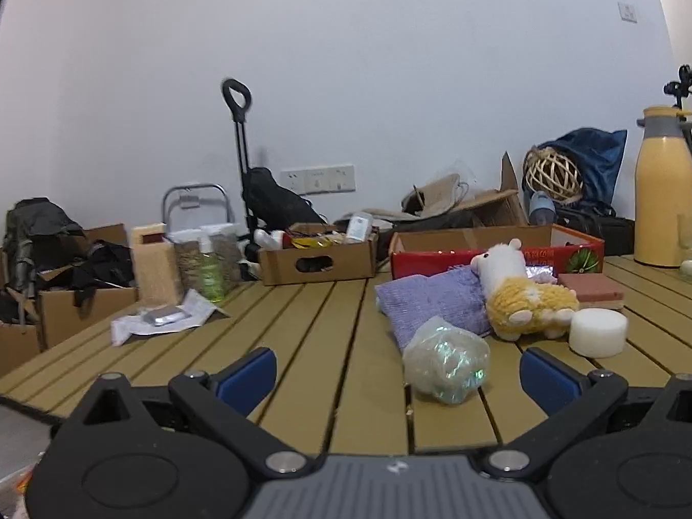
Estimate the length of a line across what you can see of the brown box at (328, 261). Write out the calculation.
True size ~ 22.1 cm
Endpoints: (260, 271), (375, 255)
Size in the image = sqrt((375 - 260)**2 + (271 - 255)**2) = 116 px
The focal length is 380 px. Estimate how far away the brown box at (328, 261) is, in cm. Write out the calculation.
Distance from the camera = focal length * true size / size in the image = 380 * 22.1 / 116 = 72.4 cm
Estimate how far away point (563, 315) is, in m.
0.361
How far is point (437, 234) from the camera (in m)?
0.749
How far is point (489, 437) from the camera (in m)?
0.229
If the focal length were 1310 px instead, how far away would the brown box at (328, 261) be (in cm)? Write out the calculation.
Distance from the camera = focal length * true size / size in the image = 1310 * 22.1 / 116 = 249.6 cm
